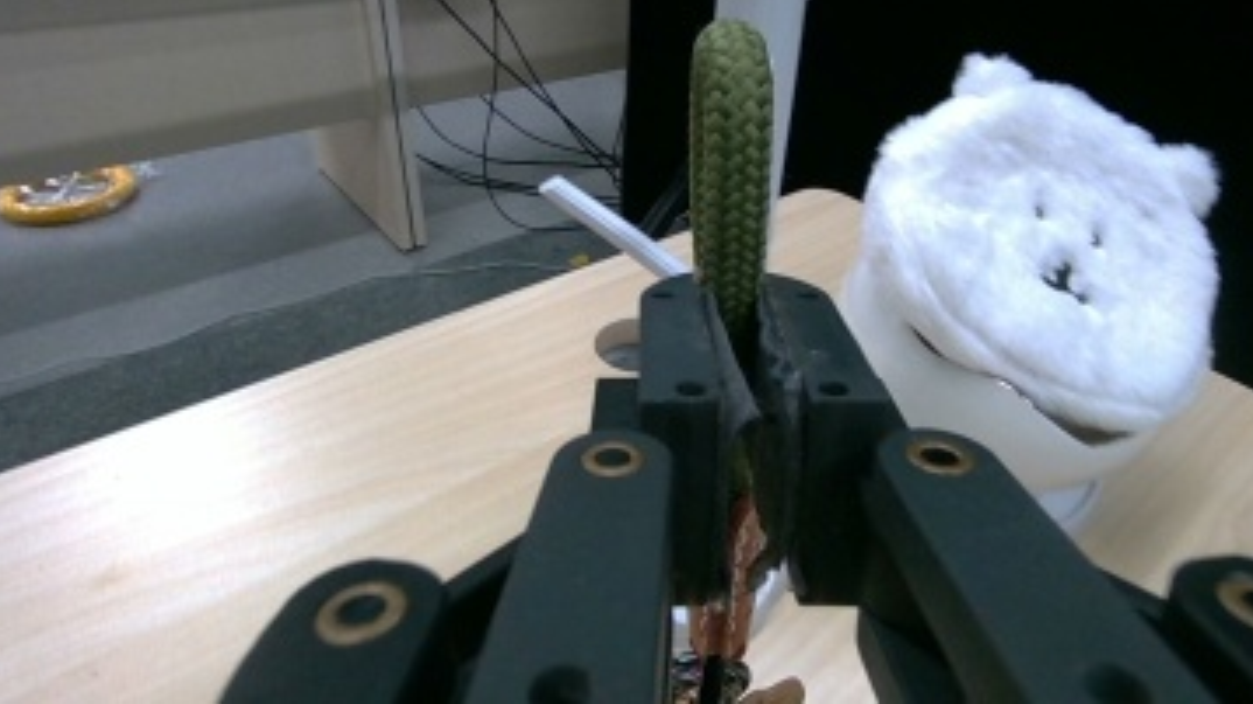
[request] Planning a pinch grasp on the plush: how wide is it (mm)? Reply in plain English.
[reply] The real width of the plush is roughly 143 mm.
[request] If I'm looking through this camera, how far away is the plush (mm)? Reply in plain English.
[reply] The distance between the lens and the plush is 279 mm.
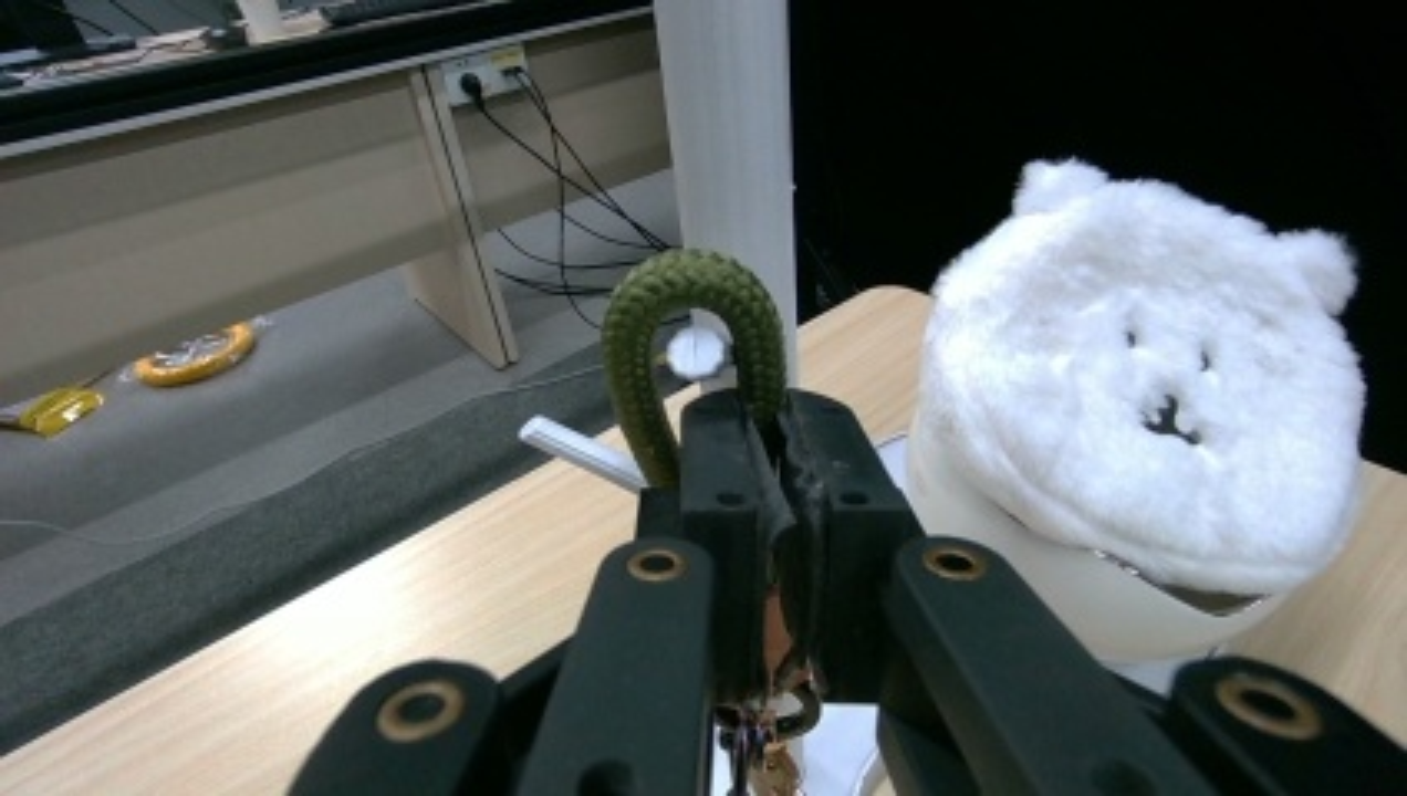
[request] If I'm looking through this camera, how far away is the plush (mm)? Reply in plain English.
[reply] The distance between the lens and the plush is 223 mm.
